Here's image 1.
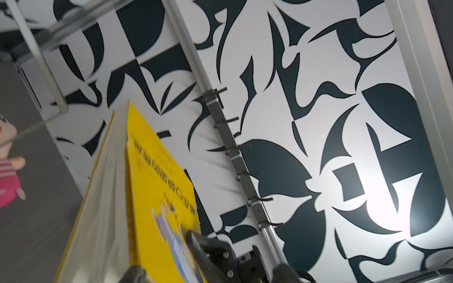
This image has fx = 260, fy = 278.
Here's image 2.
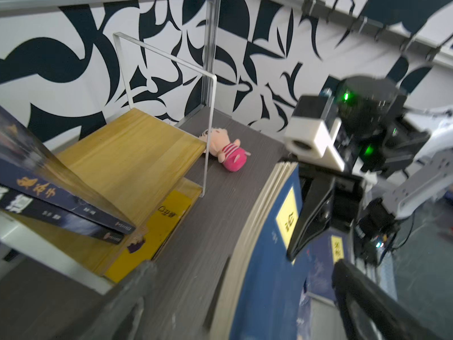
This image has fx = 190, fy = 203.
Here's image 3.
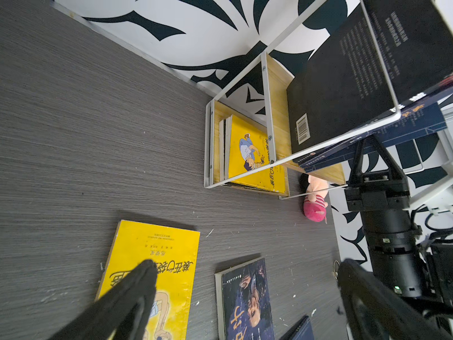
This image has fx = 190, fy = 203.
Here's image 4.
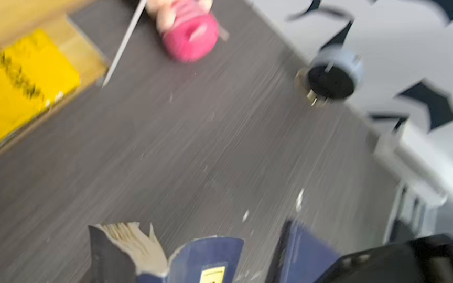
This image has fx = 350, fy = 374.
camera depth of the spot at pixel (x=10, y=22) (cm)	19
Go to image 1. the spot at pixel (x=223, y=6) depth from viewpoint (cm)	67
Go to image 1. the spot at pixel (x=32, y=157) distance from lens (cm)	60
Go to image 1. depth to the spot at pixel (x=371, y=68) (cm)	69
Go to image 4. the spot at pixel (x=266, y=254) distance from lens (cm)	50
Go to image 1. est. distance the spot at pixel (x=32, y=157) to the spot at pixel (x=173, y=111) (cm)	37
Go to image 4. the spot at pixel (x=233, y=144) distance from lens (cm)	55
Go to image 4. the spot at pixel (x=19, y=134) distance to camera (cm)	33
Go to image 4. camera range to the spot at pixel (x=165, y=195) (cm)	44
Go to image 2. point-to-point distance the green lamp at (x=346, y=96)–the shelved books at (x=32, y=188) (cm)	30
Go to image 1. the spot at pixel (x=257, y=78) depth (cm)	70
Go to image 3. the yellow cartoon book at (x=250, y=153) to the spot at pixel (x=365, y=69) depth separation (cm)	26
